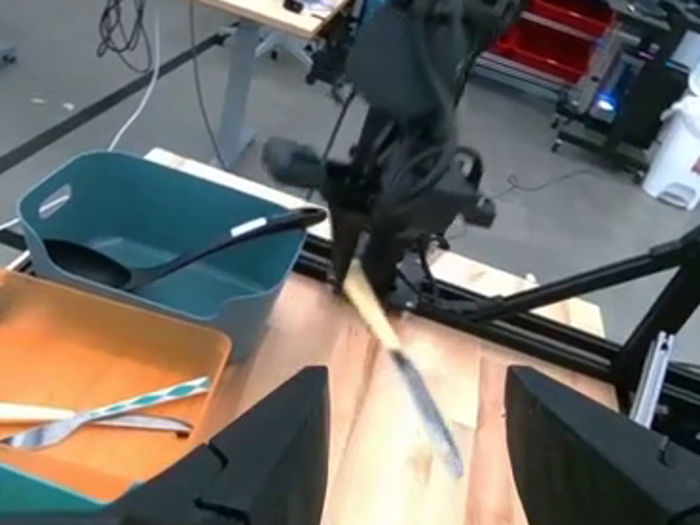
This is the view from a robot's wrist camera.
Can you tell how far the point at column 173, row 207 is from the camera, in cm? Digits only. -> 75.1
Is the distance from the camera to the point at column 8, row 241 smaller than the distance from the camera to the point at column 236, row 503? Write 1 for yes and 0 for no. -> 0
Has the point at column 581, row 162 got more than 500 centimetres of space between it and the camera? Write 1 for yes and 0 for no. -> 0
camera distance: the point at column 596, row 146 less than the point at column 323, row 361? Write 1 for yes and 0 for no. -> 0
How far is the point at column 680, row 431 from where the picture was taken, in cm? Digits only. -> 82.6
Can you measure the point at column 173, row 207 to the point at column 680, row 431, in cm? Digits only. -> 73.8
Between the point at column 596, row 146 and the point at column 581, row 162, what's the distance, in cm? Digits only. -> 13.1
